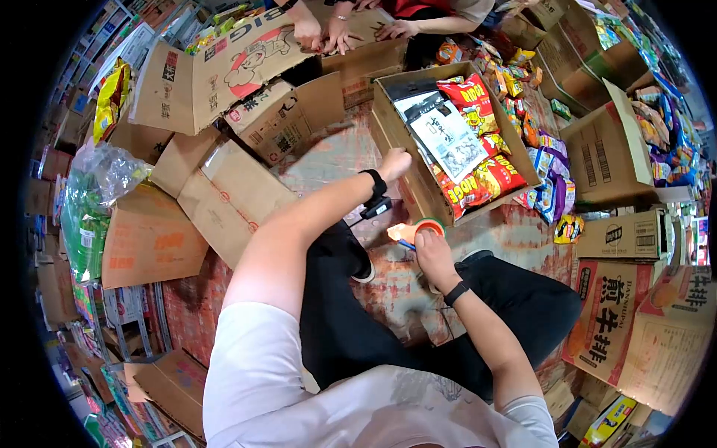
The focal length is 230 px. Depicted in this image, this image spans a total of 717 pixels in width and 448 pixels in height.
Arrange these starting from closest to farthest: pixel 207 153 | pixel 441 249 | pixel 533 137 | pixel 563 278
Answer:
pixel 441 249 < pixel 207 153 < pixel 533 137 < pixel 563 278

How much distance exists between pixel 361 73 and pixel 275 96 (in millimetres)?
315

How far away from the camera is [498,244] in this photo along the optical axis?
0.895m

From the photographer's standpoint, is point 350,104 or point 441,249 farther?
point 350,104

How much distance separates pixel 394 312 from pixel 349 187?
0.612 metres

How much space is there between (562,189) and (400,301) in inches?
38.37

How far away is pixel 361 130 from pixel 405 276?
61.8cm

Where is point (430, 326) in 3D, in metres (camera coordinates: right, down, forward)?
(0.219, 0.402, 0.872)

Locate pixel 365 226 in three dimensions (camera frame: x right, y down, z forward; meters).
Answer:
(-0.045, -0.011, 0.872)

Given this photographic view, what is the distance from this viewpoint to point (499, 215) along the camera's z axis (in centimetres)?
89.9

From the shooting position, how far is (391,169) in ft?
1.545

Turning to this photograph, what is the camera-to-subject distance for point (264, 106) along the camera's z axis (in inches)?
21.80

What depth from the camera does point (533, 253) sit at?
0.904 metres

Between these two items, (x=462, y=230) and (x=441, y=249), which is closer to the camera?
(x=441, y=249)

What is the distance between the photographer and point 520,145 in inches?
21.86

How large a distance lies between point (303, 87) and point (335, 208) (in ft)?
1.531

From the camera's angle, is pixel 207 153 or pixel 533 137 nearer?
pixel 207 153

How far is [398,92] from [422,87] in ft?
0.260

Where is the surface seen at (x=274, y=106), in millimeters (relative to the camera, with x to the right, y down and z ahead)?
(-308, -370, 566)

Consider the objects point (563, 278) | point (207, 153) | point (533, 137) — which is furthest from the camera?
point (563, 278)

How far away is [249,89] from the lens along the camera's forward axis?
0.524 metres

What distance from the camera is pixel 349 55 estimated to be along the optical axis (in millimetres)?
553

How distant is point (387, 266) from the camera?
86.6 cm
